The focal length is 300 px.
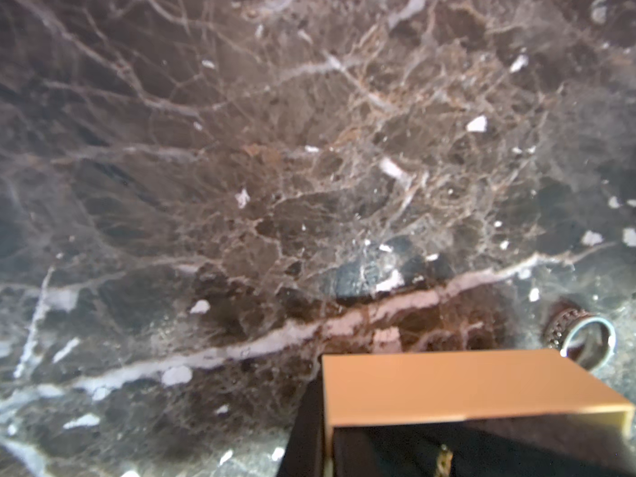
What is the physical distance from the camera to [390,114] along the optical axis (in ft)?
0.276

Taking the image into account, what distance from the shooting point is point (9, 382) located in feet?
0.278

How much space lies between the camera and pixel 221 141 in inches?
3.11

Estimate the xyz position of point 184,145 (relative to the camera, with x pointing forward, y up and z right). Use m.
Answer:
(0.078, 0.023, -0.034)

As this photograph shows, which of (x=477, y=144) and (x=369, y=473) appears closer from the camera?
(x=369, y=473)

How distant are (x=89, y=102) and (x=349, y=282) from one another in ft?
0.262

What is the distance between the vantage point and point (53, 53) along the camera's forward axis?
0.069 m

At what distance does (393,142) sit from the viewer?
0.086 meters

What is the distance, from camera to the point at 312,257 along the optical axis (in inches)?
3.54

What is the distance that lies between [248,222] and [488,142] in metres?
0.075

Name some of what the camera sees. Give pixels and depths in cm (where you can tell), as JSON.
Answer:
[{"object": "box", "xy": [463, 383], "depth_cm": 8.3}, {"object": "silver ring", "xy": [586, 339]}, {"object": "table", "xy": [228, 147], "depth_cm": 8.0}]

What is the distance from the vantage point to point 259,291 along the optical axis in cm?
9.0

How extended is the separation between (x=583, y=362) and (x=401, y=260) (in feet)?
0.283

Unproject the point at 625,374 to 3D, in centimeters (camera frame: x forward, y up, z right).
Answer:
(12.2, -5.1, 12.3)

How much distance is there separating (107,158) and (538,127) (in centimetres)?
12.3

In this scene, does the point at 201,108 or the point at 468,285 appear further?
the point at 468,285

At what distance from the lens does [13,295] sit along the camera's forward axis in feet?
0.262
